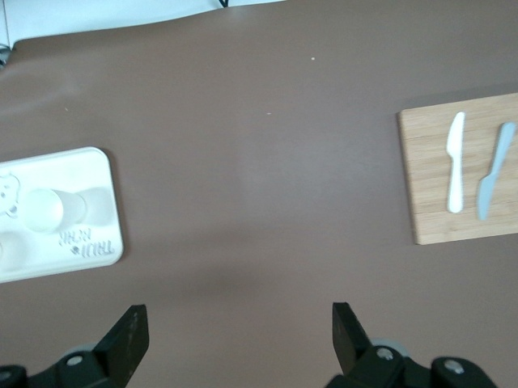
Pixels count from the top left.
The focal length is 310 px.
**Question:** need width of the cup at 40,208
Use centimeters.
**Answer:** Just about 7.0 cm.

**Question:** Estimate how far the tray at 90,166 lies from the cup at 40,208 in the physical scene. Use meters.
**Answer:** Looks like 0.113 m.

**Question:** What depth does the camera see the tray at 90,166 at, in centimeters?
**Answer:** The tray at 90,166 sits about 58.2 cm away.

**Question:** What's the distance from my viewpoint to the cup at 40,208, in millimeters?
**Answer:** It's roughly 513 mm from the lens.

